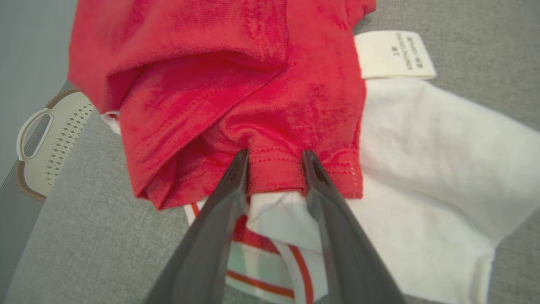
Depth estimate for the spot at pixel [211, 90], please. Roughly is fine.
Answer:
4 inches
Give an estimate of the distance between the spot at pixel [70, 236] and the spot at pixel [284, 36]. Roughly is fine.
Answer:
7 inches
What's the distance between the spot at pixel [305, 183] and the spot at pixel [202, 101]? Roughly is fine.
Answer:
2 inches
